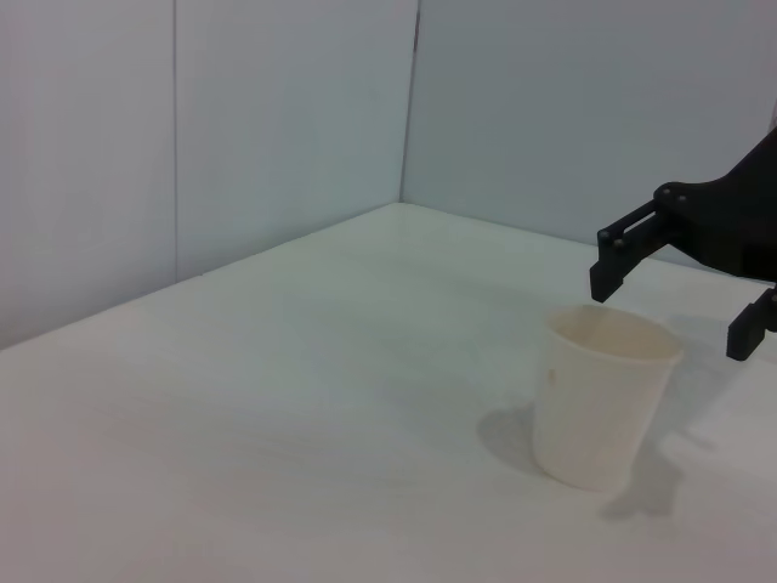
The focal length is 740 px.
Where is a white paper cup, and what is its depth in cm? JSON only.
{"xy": [613, 358], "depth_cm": 35.5}
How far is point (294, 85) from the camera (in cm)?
67.0
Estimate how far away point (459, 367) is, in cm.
50.3
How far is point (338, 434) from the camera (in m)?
0.408
